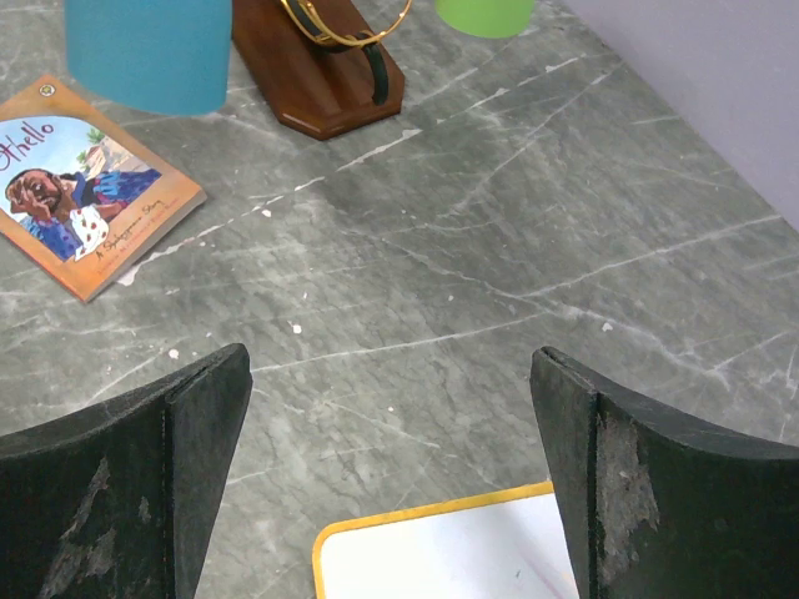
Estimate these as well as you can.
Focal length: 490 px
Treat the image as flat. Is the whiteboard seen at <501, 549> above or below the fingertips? below
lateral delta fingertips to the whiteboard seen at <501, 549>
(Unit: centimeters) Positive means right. +5.3
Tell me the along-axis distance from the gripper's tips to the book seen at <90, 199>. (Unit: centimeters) 23.9
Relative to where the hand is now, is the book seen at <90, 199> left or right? left
